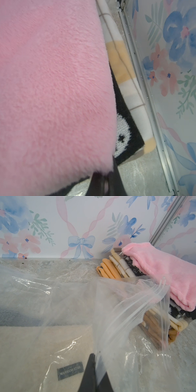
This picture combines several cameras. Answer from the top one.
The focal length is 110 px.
Quick check: how far is the pink blanket near (26, 84) from the cream checked blanket near (129, 95)? Around 18.3 cm
Quick check: how far is the spot at (135, 50) from the spot at (169, 16)? Around 16.8 cm
Quick check: how far is the spot at (157, 10) from the spot at (171, 150)? Around 37.2 cm
Quick check: how far is the spot at (168, 24) from the spot at (29, 92)? Around 31.9 cm
Need depth of the spot at (107, 178) from the camera. Around 6.6 cm
